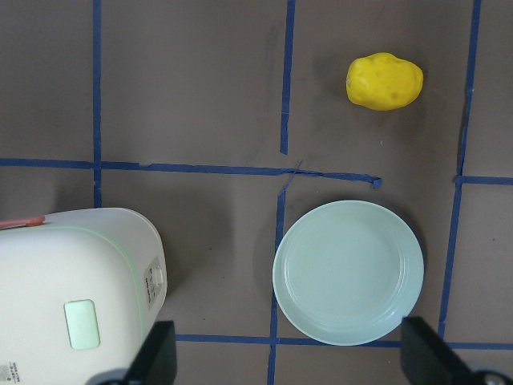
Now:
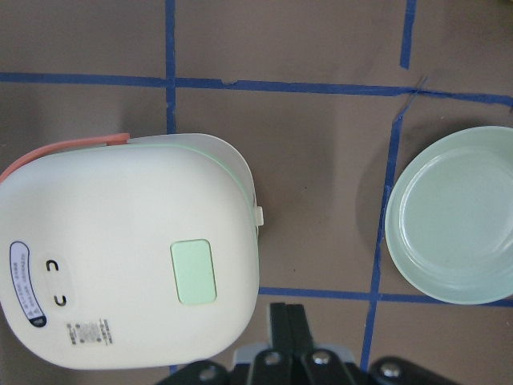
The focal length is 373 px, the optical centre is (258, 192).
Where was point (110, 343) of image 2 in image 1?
[17, 381]
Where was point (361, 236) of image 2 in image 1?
[259, 288]
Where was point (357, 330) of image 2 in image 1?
[261, 372]
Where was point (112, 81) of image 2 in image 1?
[50, 164]
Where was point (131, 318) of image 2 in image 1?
[34, 361]
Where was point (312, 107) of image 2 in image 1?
[212, 184]
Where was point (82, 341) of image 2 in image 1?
out of view
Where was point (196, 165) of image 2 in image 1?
[86, 243]
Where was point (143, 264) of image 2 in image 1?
[43, 319]
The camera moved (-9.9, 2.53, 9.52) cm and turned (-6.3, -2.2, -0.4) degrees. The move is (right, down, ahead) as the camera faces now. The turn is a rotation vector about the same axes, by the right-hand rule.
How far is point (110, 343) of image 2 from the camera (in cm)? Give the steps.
Match in image 1: (17, 381)
Lens distortion: small
With the camera's turn undone = (17, 381) rotated by (6.3, 2.2, 0.4) degrees = (46, 327)
Parallax in x = 46 − 110 = -64 px
Pixels from centre = 46 − 258 = -212 px
Depth = (focal length × move right − pixels from centre × move ahead) ÷ parallax = (373 × (-9.9) − (-212) × 9.52) ÷ (-64) = (-3692.7 − (-2018.24)) ÷ (-64) = -1674.46 ÷ (-64) = 26.2 cm
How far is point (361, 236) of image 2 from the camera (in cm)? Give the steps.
Match in image 1: (259, 288)
Lens distortion: small
With the camera's turn undone = (259, 288) rotated by (6.3, 2.2, 0.4) degrees = (273, 245)
Parallax in x = 273 − 361 = -88 px
Pixels from centre = 273 − 258 = 15 px
Depth = (focal length × move right − pixels from centre × move ahead) ÷ parallax = (373 × (-9.9) − 15 × 9.52) ÷ (-88) = (-3692.7 − 142.8) ÷ (-88) = -3835.5 ÷ (-88) = 43.6 cm
